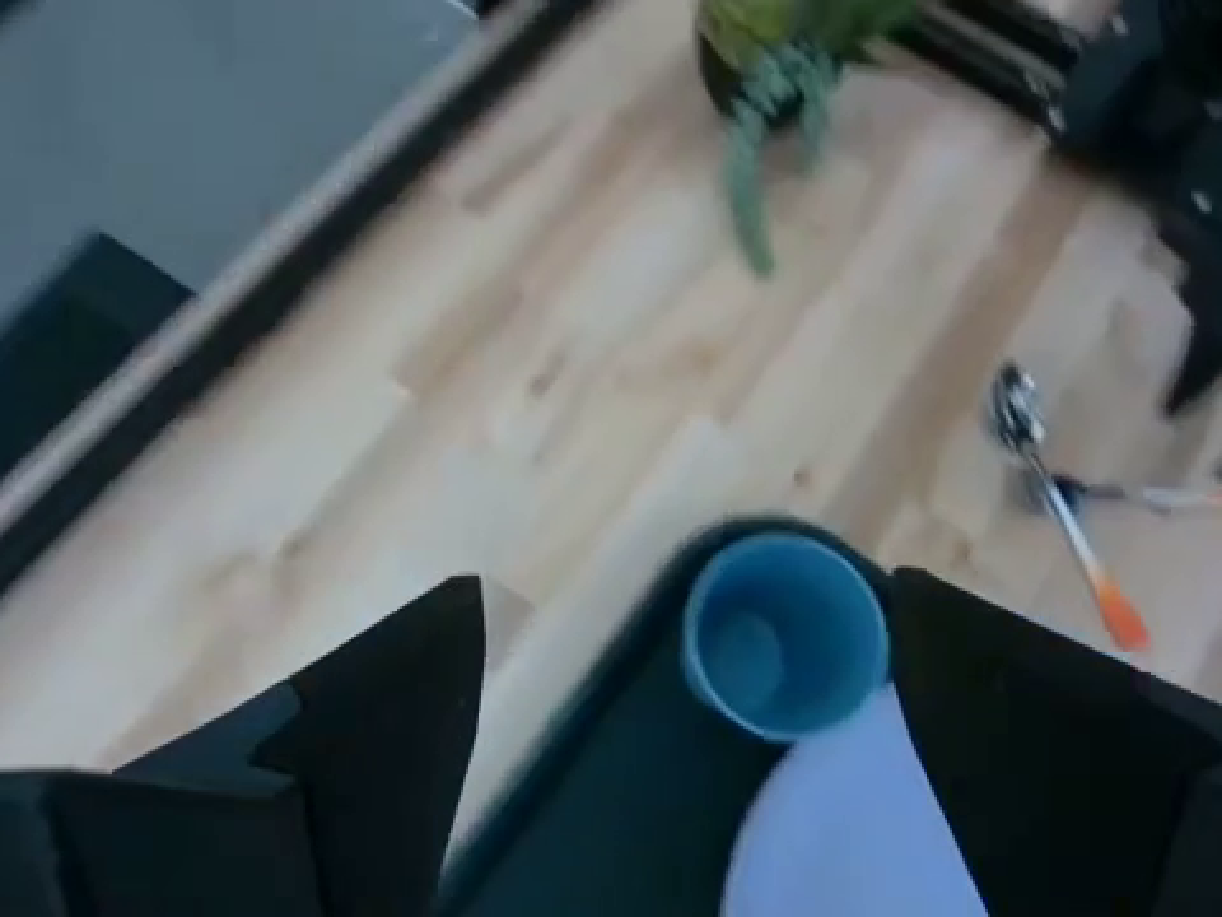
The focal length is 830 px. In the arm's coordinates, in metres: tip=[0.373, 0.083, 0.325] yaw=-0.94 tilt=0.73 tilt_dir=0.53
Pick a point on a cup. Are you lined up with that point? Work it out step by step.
Cup: at (785, 648)
Spot straight below the gripper: (571, 745)
Error right in the picture ~ 0.113 m
Error up in the picture ~ 0.049 m
Picture right, in the arm's axes = (cos(yaw), sin(yaw)) = (cos(-0.94), sin(-0.94)) = (0.590, -0.808)
Picture up, in the arm's axes = (-sin(yaw), cos(yaw)) = (0.808, 0.590)
Move = error right * picture right + error up * picture up = 0.113 * (0.590, -0.808) + 0.049 * (0.808, 0.590) = (0.106, -0.062) m
New position = tip + move = (0.373, 0.083) + (0.106, -0.062) = (0.479, 0.021) m
Distance to move = sqrt(0.106**2 + (-0.062)**2) = 0.123 m
Lined up (within 0.02 m)? 0.123 >= 0.02, so no
